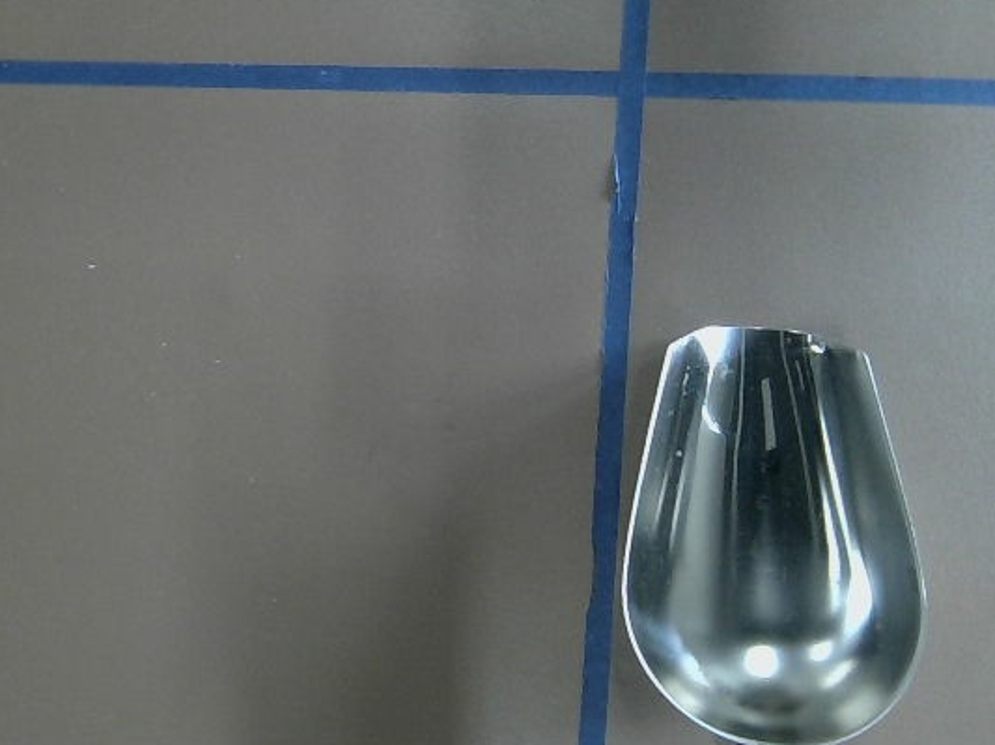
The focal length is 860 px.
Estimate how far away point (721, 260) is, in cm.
33.3
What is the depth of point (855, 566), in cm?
30.3
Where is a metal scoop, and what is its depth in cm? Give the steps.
Location: (771, 546)
Opposite edges: (622, 604), (923, 604)
Apparent size = 923 - 622 = 301 px
Physical size: about 10.1 cm
Distance from the camera = focal length * physical size / apparent size = 860 * 10.1 / 301 = 28.9 cm
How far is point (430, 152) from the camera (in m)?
0.344
